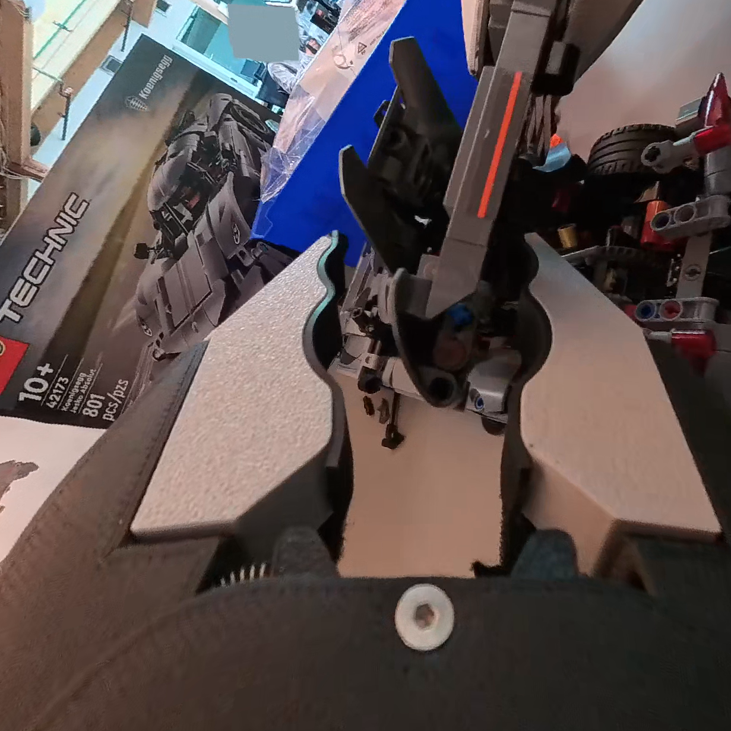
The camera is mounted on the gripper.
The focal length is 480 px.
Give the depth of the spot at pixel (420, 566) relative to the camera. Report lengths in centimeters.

26.2 cm

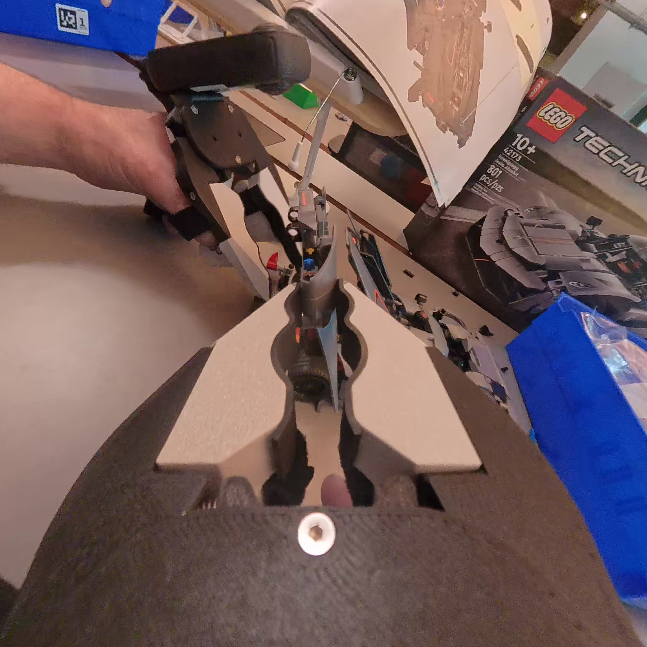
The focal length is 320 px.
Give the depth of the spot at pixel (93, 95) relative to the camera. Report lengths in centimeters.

39.7 cm

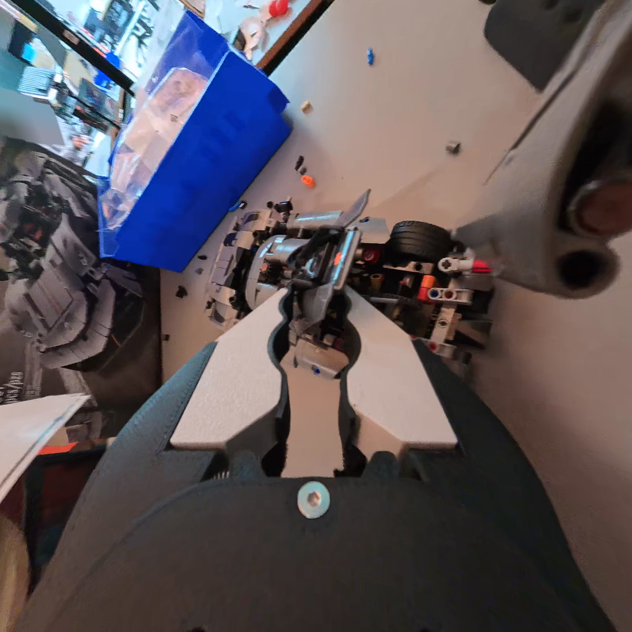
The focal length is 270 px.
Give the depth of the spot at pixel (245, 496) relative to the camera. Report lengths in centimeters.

5.0 cm

